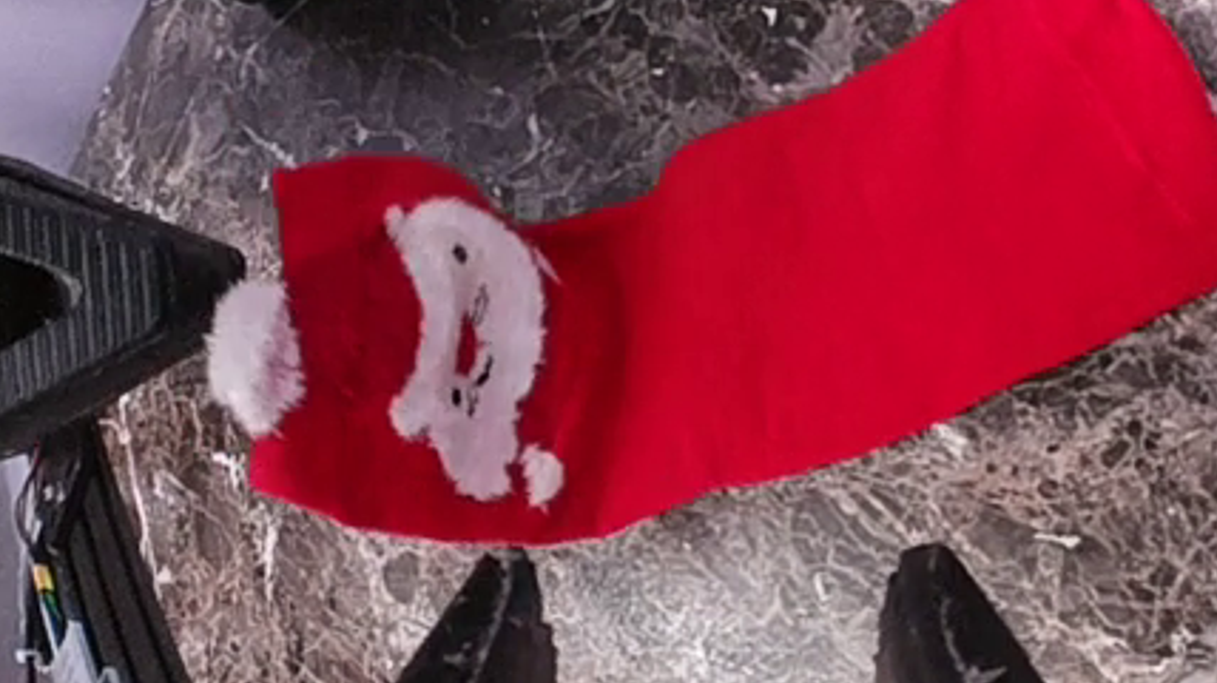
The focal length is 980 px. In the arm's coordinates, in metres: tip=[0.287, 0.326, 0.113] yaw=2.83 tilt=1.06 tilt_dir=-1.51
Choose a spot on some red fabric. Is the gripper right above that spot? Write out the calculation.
Red fabric: at (848, 266)
Spot straight below the gripper: (1046, 587)
Offset right in the image: about -0.035 m
Offset up in the image: about 0.066 m
Image right, in the arm's axes = (cos(yaw), sin(yaw)) = (cos(2.83), sin(2.83)) = (-0.952, 0.307)
Image up, in the arm's axes = (-sin(yaw), cos(yaw)) = (-0.307, -0.952)
Move = offset right * image right + offset up * image up = -0.035 * (-0.952, 0.307) + 0.066 * (-0.307, -0.952) = (0.013, -0.074) m
New position = tip + move = (0.287, 0.326) + (0.013, -0.074) = (0.300, 0.252) m
Length of the move = sqrt(0.013^2 + (-0.074)^2) = 0.075 m
Lined up (within 0.02 m)? 0.075 >= 0.02, so no
